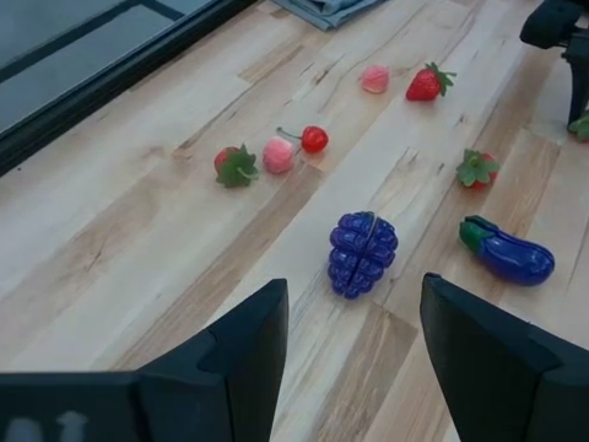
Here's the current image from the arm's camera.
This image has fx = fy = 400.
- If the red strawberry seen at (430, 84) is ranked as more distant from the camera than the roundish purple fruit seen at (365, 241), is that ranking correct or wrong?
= correct
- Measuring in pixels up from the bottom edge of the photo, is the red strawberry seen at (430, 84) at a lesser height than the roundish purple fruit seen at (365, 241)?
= no
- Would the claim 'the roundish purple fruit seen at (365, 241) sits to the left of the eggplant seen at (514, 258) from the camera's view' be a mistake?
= no
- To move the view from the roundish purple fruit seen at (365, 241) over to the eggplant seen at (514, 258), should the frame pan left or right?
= right
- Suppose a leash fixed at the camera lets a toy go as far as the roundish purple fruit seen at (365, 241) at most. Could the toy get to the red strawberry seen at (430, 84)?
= no
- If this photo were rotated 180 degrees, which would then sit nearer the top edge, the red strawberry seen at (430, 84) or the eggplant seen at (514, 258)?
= the eggplant
